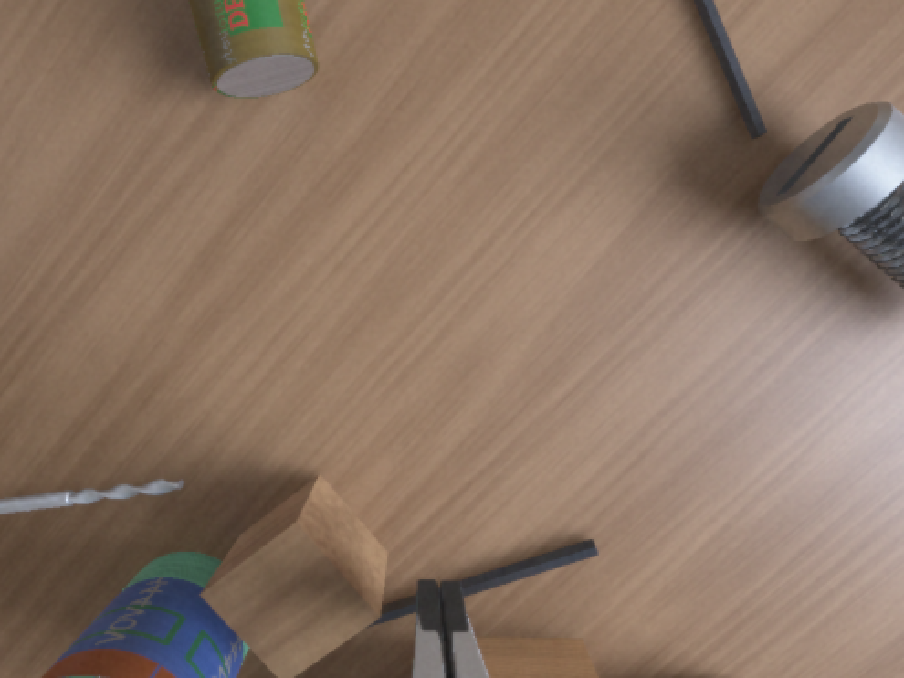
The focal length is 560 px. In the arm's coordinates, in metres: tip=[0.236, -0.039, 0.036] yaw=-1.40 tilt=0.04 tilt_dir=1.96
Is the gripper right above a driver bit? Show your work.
Driver bit: pixel (499, 576)
Where the gripper would land: (434, 535)
Gap right in the image ≈ 0.020 m
Gap up in the image ≈ -0.010 m
Image right, in the arm's axes = (cos(yaw), sin(yaw)) = (cos(-1.40), sin(-1.40)) = (0.170, -0.985)
Image up, in the arm's axes = (-sin(yaw), cos(yaw)) = (0.985, 0.170)
Move = gap right × image right + gap up × image up = 0.020 × (0.170, -0.985) + (-0.010) × (0.985, 0.170) = (-0.006, -0.021) m
New position = tip + move = (0.236, -0.039) + (-0.006, -0.021) = (0.230, -0.060) m
Length of the move = √((-0.006)² + (-0.021)²) = 0.022 m
Lined up (within 0.02 m)? 0.022 ≥ 0.02, so no
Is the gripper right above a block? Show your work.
Block: pixel (300, 580)
Where the gripper would land: (434, 535)
Gap right in the image ≈ -0.034 m
Gap up in the image ≈ 0.003 m
Image right, in the arm's axes = (cos(yaw), sin(yaw)) = (cos(-1.40), sin(-1.40)) = (0.170, -0.985)
Image up, in the arm's axes = (-sin(yaw), cos(yaw)) = (0.985, 0.170)
Move = gap right × image right + gap up × image up = -0.034 × (0.170, -0.985) + 0.003 × (0.985, 0.170) = (-0.003, 0.034) m
New position = tip + move = (0.236, -0.039) + (-0.003, 0.034) = (0.233, -0.005) m
Length of the move = √((-0.003)² + 0.034²) = 0.034 m
Lined up (within 0.02 m)? 0.034 ≥ 0.02, so no
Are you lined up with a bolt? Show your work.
Bolt: pixel (890, 231)
Where the gripper would land: (434, 535)
Gap right in the image ≈ 0.101 m
Gap up in the image ≈ 0.090 m
Image right, in the arm's axes = (cos(yaw), sin(yaw)) = (cos(-1.40), sin(-1.40)) = (0.170, -0.985)
Image up, in the arm's axes = (-sin(yaw), cos(yaw)) = (0.985, 0.170)
Move = gap right × image right + gap up × image up = 0.101 × (0.170, -0.985) + 0.090 × (0.985, 0.170) = (0.106, -0.084) m
New position = tip + move = (0.236, -0.039) + (0.106, -0.084) = (0.342, -0.123) m
Length of the move = √(0.106² + (-0.084)²) = 0.135 m
Lined up (within 0.02 m)? 0.135 ≥ 0.02, so no
